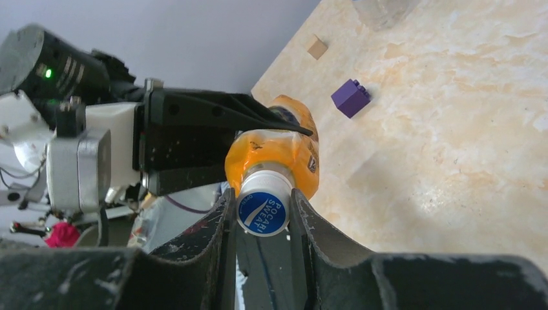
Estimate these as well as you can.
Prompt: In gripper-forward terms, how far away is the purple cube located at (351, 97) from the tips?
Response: Roughly 9.1 inches

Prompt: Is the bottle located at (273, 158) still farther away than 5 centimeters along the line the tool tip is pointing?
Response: No

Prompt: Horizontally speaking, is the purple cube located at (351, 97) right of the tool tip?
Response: Yes

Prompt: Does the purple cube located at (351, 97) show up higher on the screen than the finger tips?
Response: Yes

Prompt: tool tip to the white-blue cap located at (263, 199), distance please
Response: Roughly 0.4 inches

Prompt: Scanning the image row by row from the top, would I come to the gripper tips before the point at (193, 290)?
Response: Yes

